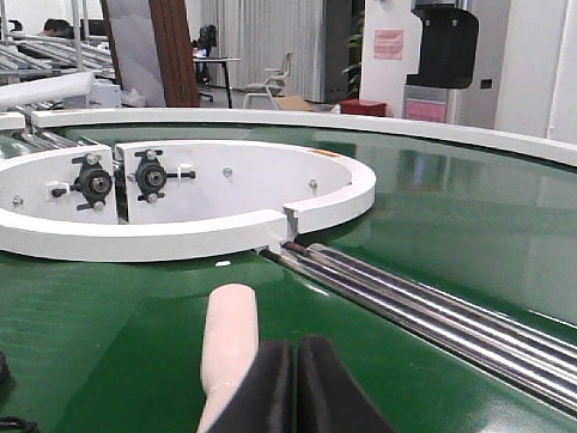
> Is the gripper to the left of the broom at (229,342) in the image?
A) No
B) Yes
A) No
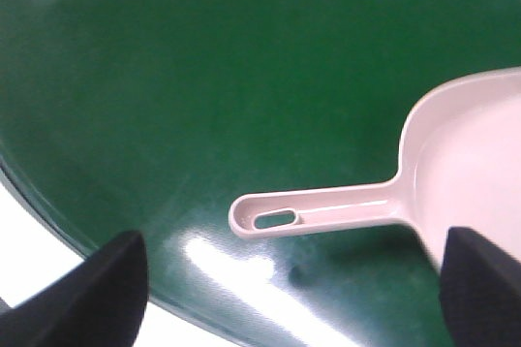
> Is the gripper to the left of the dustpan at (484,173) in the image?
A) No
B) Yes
B) Yes
